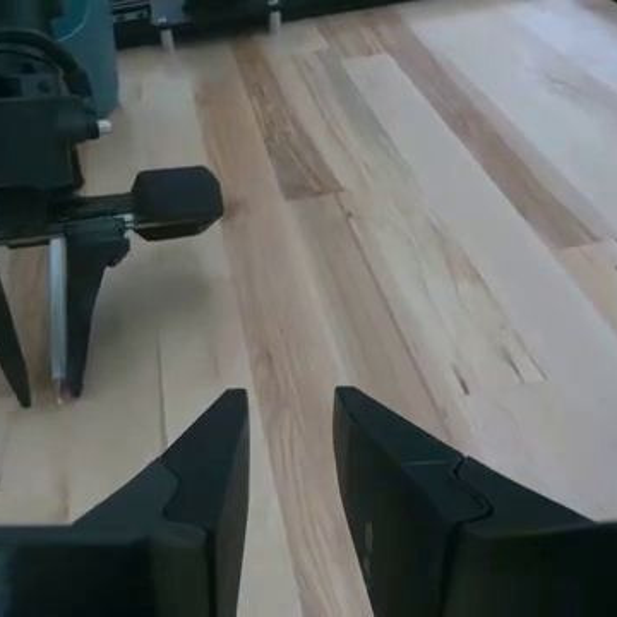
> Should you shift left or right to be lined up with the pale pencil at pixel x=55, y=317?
left
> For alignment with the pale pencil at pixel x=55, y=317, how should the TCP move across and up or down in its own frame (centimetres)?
10.1 to the left, 4.3 down
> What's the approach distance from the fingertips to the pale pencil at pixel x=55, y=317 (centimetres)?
15.8
